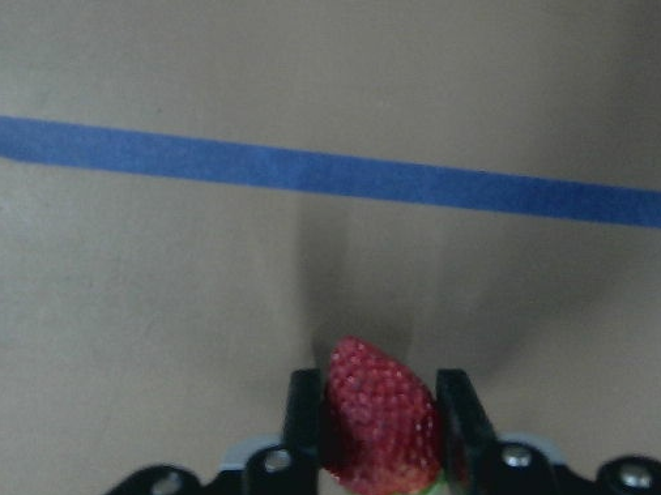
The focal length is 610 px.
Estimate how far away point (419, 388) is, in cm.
14.4
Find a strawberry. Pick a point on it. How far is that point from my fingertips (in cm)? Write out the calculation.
Where the fingertips would meet: pixel (378, 408), depth: about 16.0 cm
Strawberry: pixel (380, 423), depth: about 13.4 cm
Ahead = object depth - fingertip depth = 13.4 - 16.0 = -2.6 cm
Right of the fingertips: about -0.2 cm
Down from the fingertips: about -0.6 cm
Total distance = sqrt(ahead^2 + right^2 + down^2) = sqrt((-2.6)^2 + (-0.2)^2 + (-0.6)^2) = 2.7 cm
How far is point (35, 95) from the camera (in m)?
0.133
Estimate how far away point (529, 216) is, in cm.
15.5
